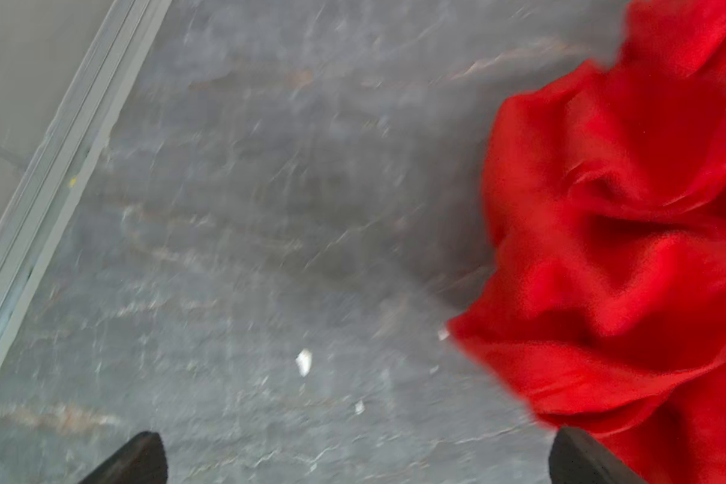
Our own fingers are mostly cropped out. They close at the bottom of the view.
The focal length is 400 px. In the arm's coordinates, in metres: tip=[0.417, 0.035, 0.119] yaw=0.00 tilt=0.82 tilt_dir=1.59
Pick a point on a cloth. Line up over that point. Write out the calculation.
Cloth: at (689, 262)
Where the gripper would land: (363, 424)
Gap right in the image ≈ 0.109 m
Gap up in the image ≈ 0.050 m
Image right, in the arm's axes = (cos(yaw), sin(yaw)) = (cos(0.00), sin(0.00)) = (1.000, 0.000)
Image up, in the arm's axes = (-sin(yaw), cos(yaw)) = (0.000, 1.000)
Move = gap right · image right + gap up · image up = 0.109 · (1.000, 0.000) + 0.050 · (0.000, 1.000) = (0.109, 0.050) m
Goal = tip + move = (0.417, 0.035) + (0.109, 0.050) = (0.526, 0.085) m
Distance to move = √(0.109² + 0.050²) = 0.120 m
Lined up already (within 0.02 m)? 0.120 ≥ 0.02, so no
